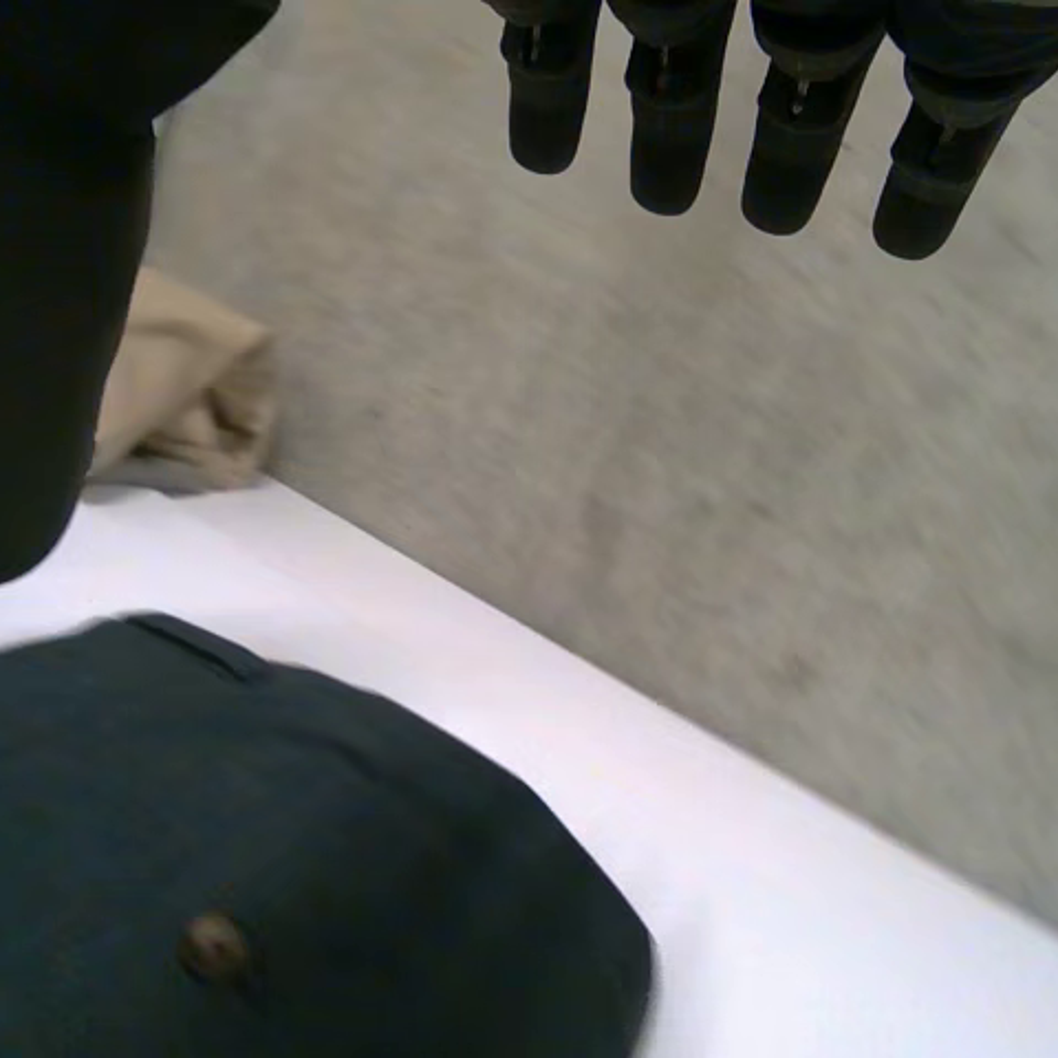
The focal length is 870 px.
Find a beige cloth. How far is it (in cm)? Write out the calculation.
Position in the image: (190, 395)
Opposite edges: (175, 476), (213, 299)
Apparent size = √((213 − 175)² + (476 − 299)²) = 181 px
Actual size ≈ 14.6 cm
Depth = focal length × actual size ÷ apparent size = 870 × 14.6 ÷ 181 = 70.2 cm
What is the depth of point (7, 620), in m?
0.41
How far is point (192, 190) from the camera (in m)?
0.88
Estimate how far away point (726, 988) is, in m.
0.36
